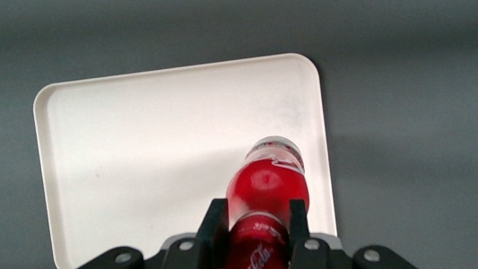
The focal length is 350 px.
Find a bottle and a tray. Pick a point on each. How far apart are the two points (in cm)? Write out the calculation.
Bottle: at (266, 221), depth ≈ 14.5 cm
Tray: at (146, 154), depth ≈ 45.6 cm
Offset across the image ≈ 16.8 cm
Depth offset = 45.6 - 14.5 = 31.1 cm
Total distance = sqrt(offset across the image^2 + depth offset^2) = sqrt(16.8^2 + 31.1^2) = 35.3 cm
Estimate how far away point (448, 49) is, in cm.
43.0
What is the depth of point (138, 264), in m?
0.10
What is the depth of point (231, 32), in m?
0.44
